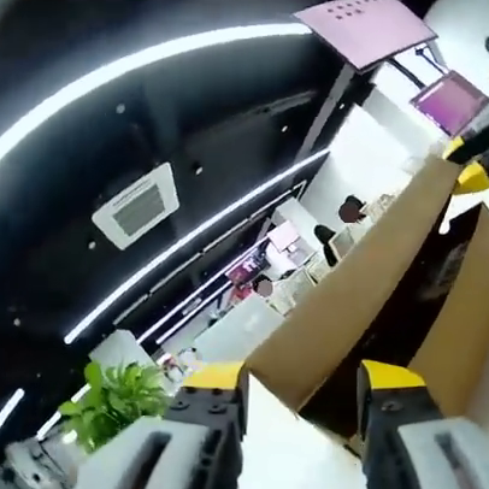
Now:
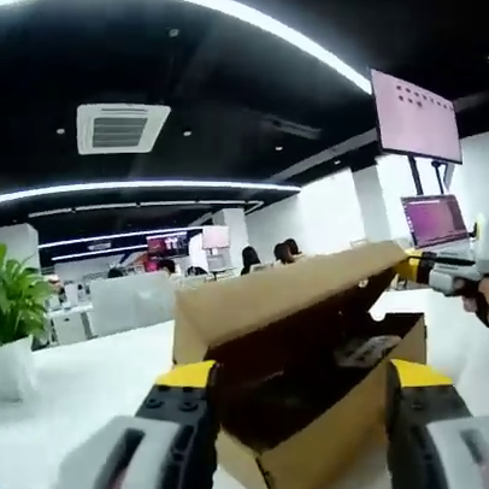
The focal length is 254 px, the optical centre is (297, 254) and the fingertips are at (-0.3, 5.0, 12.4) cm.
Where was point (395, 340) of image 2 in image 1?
[469, 244]
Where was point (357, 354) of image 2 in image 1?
[438, 279]
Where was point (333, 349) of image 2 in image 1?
[417, 289]
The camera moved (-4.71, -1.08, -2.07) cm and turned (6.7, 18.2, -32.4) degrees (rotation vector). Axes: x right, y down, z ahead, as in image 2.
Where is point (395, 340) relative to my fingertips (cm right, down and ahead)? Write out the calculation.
In image 1: (469, 244)
Lens distortion: too large to triangulate
Depth ≈ 32.1 cm
Right of the camera ≈ 13.6 cm
Down from the camera ≈ 11.9 cm
From the fingertips = (right, down, depth) - fingertips = (13.6, 11.9, 32.1) - (-0.3, 5.0, 12.4) = (13.9, 6.9, 19.7) cm
Between the fingers? no
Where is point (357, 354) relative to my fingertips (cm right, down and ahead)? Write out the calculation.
In image 1: (438, 279)
Lens distortion: too large to triangulate
Depth ≈ 30.1 cm
Right of the camera ≈ 7.6 cm
Down from the camera ≈ 12.8 cm
From the fingertips = (right, down, depth) - fingertips = (7.6, 12.8, 30.1) - (-0.3, 5.0, 12.4) = (7.9, 7.8, 17.7) cm
Between the fingers? no
